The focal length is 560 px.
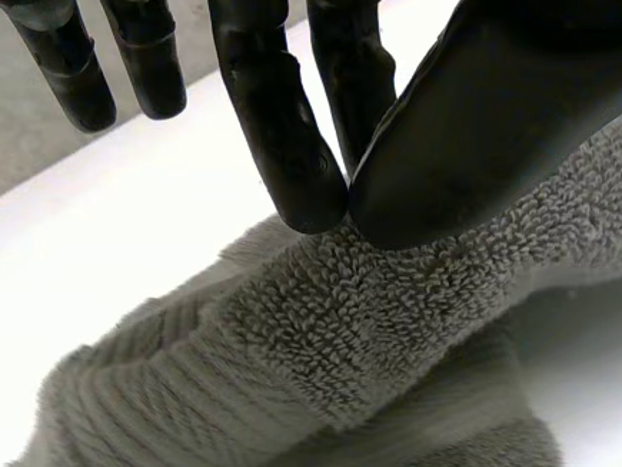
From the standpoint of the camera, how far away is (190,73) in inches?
30.18

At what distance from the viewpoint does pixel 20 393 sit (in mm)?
388

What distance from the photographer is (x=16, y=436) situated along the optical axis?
35.9 centimetres

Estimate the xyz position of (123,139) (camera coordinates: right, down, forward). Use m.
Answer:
(-0.220, -0.109, 0.673)

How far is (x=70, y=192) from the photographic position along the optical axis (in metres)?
0.599

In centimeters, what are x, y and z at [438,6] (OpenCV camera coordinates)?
(16.5, -29.4, 74.3)

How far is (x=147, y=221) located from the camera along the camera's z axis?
51.8 centimetres

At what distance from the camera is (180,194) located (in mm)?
537

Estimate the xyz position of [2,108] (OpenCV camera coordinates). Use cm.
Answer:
(-33.9, -13.7, 63.4)

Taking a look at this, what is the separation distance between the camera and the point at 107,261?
0.485 meters

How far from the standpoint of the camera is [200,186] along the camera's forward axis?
0.537m

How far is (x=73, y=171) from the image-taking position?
0.638m

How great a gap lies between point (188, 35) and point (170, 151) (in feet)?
0.733
